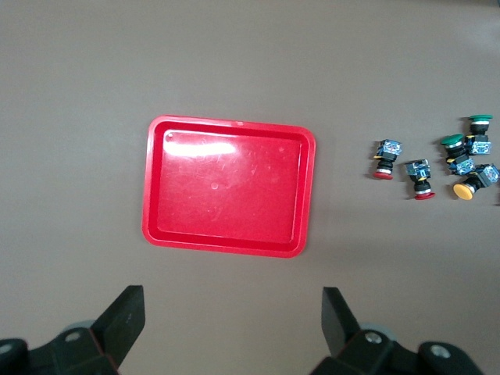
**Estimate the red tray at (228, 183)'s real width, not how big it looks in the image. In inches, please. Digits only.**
13.1

